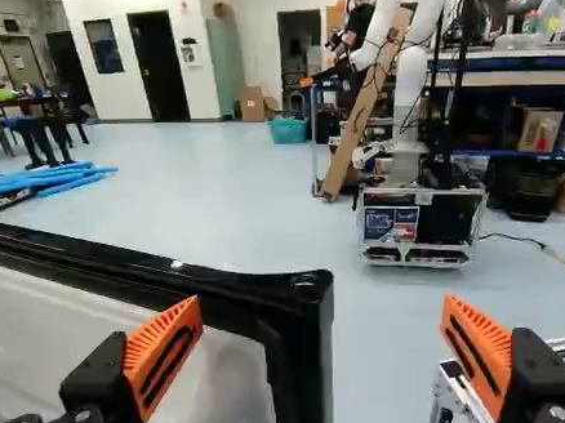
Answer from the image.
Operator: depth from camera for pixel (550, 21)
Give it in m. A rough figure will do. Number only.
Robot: 1.8
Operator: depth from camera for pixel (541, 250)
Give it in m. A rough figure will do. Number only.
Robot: 1.5
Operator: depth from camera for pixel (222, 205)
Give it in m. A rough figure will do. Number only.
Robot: 2.5
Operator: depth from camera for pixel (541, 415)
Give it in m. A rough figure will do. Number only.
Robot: 0.1
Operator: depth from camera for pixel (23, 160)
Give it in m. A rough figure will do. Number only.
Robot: 4.3
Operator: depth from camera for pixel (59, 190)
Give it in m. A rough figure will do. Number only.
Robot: 3.2
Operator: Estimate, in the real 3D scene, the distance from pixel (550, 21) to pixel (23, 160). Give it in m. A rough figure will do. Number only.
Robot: 5.5
